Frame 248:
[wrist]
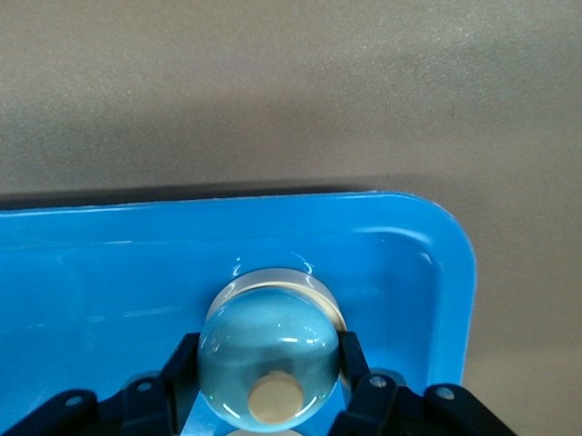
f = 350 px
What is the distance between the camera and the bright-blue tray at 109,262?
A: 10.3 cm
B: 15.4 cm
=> B
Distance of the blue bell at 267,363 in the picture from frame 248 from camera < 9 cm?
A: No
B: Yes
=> A
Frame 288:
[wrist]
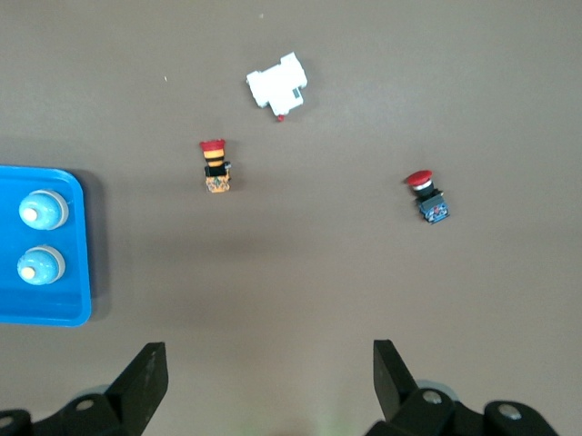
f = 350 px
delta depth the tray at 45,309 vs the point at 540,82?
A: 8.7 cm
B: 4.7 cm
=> A
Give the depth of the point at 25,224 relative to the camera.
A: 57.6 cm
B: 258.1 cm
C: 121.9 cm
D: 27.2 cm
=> A
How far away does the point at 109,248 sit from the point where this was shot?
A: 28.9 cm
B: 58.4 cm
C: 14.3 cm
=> B
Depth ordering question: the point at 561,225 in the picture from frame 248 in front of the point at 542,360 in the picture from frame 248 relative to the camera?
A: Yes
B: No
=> A
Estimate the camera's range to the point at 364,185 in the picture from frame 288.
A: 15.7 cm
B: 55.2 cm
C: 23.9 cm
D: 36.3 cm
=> B
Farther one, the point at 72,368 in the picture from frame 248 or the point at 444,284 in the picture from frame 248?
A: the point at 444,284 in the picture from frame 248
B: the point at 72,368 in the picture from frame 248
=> B
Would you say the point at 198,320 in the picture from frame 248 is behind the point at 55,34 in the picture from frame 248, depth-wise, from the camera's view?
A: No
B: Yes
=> B
